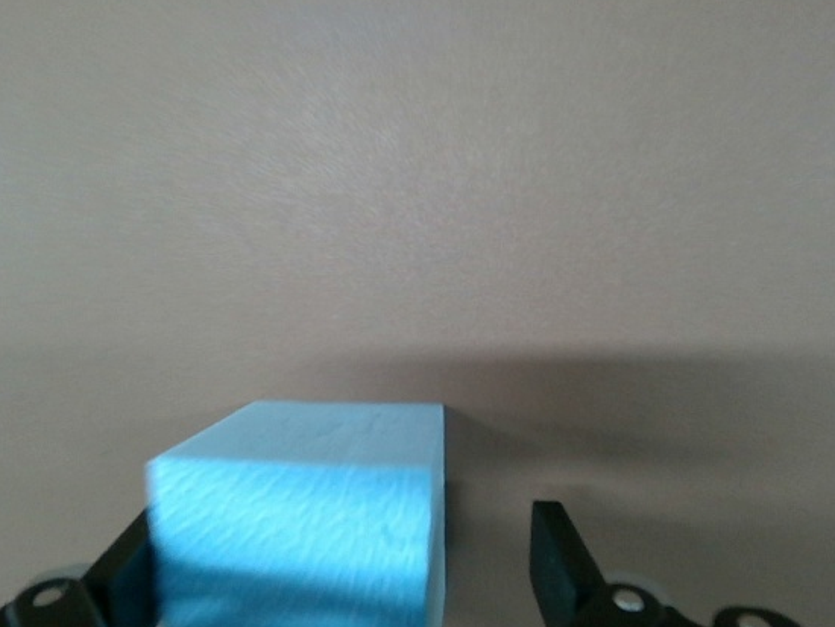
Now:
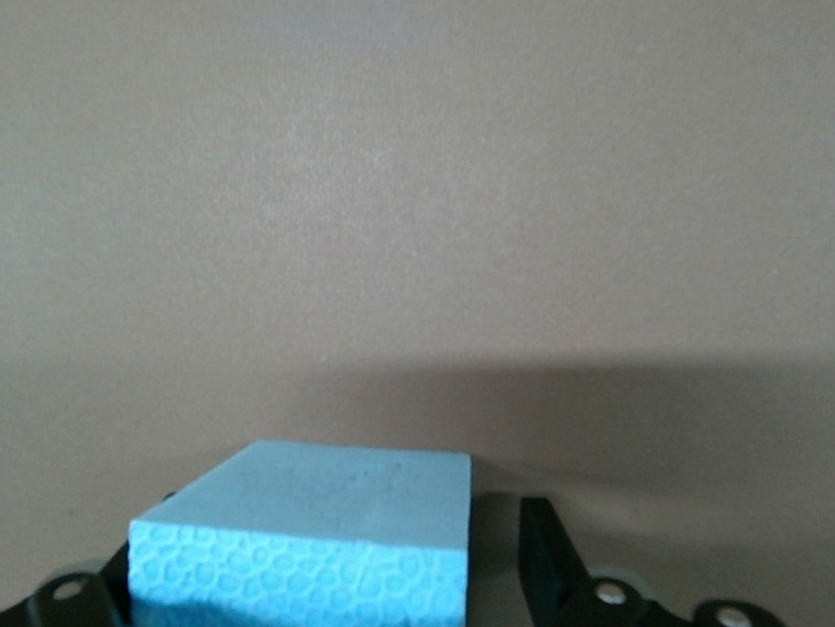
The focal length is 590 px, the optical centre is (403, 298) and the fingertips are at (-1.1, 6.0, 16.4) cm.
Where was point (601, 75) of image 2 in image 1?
[588, 64]
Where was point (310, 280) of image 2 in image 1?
[324, 245]
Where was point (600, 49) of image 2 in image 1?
[587, 40]
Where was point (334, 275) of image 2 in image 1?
[345, 242]
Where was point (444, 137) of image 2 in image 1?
[445, 119]
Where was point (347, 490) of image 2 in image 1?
[334, 433]
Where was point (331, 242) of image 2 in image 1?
[343, 211]
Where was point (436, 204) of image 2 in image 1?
[438, 179]
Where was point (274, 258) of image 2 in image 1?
[291, 226]
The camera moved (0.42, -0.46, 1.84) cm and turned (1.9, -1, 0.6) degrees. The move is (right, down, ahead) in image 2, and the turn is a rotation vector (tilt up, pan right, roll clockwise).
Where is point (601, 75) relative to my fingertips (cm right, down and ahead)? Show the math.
In image 1: (588, 64)
Lens distortion: small
With the camera's turn undone = (588, 64) rotated by (-1.9, 1, -0.6) degrees = (595, 83)
Shift in y = 83 - 75 = 8 px, too small to triangulate
Estimated depth ≈ 14.8 cm
Right of the camera = (x - centre x) * depth / focal length = (601 - 403) * 14.8 / 590 = 5.0 cm
Down from the camera = (y - centre y) * depth / focal length = (75 - 298) * 14.8 / 590 = -5.6 cm
From the fingertips = (right, down, depth) - fingertips = (5.0, -5.6, 14.8) - (-1.1, 6.0, 16.4) = (6.1, -11.6, -1.6) cm
Would the fingertips close on that exact spot? no
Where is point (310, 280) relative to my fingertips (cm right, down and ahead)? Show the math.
In image 1: (324, 245)
Lens distortion: small
With the camera's turn undone = (324, 245) rotated by (-1.9, 1, -0.6) degrees = (334, 266)
Shift in x = 334 - 310 = 24 px
Pixels from centre = 334 - 403 = -69 px
Depth = (focal length * move right - pixels from centre * move ahead) / shift = (590 * 0.42 - (-69) * 1.84) / 24 = (247.8 - (-126.96)) / 24 = 374.76 / 24 = 15.6 cm
Right of the camera = (x - centre x) * depth / focal length = (310 - 403) * 15.6 / 590 = -2.5 cm
Down from the camera = (y - centre y) * depth / focal length = (280 - 298) * 15.6 / 590 = -0.5 cm
From the fingertips = (right, down, depth) - fingertips = (-2.5, -0.5, 15.6) - (-1.1, 6.0, 16.4) = (-1.4, -6.5, -0.8) cm
Would the fingertips close on that exact spot? no
